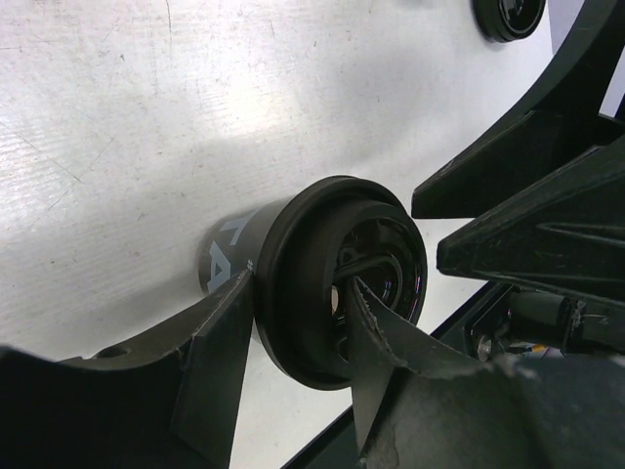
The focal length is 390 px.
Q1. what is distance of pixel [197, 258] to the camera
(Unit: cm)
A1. I'd say 21.9 cm.

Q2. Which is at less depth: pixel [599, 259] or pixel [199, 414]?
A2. Pixel [199, 414] is nearer.

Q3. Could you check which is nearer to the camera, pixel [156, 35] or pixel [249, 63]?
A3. That's pixel [156, 35].

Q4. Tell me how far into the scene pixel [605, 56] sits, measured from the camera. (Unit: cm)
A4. About 15.3 cm from the camera.

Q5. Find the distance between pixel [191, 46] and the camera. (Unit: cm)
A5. Its depth is about 21.2 cm.

